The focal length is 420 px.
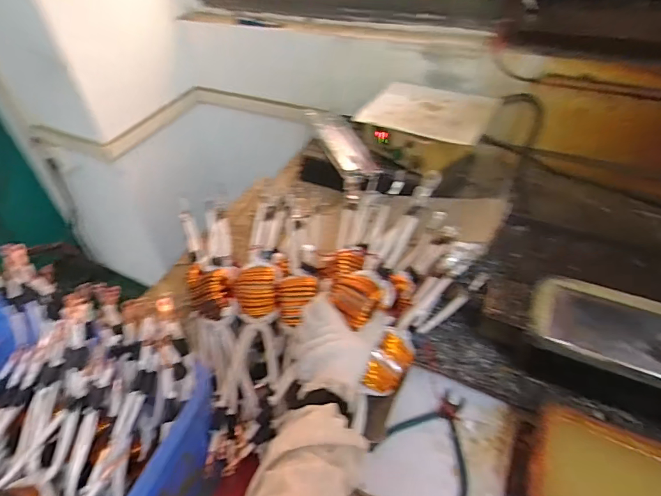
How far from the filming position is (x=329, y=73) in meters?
1.209

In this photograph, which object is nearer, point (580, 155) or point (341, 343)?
point (341, 343)

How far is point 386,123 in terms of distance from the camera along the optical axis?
36.24 inches

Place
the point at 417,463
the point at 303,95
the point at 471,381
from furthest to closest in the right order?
the point at 303,95, the point at 471,381, the point at 417,463

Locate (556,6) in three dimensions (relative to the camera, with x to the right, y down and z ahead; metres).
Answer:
(0.454, -0.487, 0.871)

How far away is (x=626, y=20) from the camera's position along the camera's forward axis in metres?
0.799

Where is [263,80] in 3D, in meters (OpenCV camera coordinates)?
(-0.211, -0.523, 1.308)

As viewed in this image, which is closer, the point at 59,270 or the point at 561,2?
the point at 561,2

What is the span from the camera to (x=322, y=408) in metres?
0.424

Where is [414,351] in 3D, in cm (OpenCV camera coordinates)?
(12.0, 14.9, 61.4)

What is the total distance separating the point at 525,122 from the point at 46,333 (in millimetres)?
1000

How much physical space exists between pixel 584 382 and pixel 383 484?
0.400 m

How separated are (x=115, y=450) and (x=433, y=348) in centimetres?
47.2

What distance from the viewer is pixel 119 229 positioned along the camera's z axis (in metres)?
1.481

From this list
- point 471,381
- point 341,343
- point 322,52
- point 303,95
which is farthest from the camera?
point 303,95

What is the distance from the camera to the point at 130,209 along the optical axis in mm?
1387

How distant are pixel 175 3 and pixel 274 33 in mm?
340

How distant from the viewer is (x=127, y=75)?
122.7 centimetres

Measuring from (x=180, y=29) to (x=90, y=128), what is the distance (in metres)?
0.407

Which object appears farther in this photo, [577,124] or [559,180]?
[559,180]

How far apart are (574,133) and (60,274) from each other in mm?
2254

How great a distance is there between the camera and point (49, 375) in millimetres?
577

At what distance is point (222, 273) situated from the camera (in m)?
0.695
